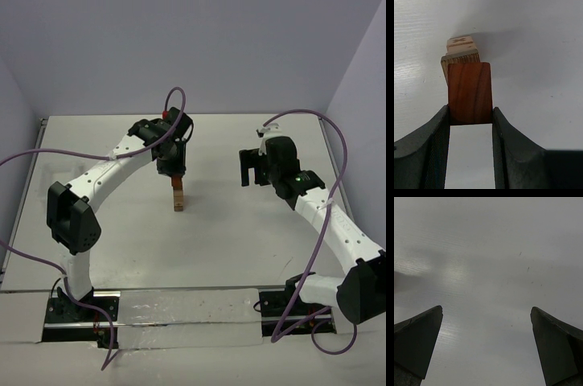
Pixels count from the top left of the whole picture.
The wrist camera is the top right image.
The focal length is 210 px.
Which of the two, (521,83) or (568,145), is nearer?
(521,83)

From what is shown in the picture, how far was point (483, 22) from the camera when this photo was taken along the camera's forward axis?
273 mm

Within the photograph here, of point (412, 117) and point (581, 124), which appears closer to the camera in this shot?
point (412, 117)

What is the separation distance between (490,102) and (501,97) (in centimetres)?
17.9

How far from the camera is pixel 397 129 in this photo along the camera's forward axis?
1.076ft

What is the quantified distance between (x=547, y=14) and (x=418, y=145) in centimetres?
26.4

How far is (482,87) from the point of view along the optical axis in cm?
15.1

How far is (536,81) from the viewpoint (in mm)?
326

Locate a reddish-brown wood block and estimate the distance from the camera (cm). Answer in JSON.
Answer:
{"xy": [470, 93], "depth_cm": 15.0}

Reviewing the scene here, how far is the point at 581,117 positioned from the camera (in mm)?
373

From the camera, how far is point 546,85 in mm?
332

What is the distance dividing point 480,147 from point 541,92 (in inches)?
5.59

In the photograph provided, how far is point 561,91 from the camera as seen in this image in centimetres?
34.2

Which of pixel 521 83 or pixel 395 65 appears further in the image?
pixel 521 83

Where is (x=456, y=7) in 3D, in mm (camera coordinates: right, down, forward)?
(-41, -112, 259)

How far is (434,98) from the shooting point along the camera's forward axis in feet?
1.028

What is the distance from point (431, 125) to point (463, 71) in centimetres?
5.7

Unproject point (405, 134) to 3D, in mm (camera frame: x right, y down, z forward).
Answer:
(-136, 66, 335)
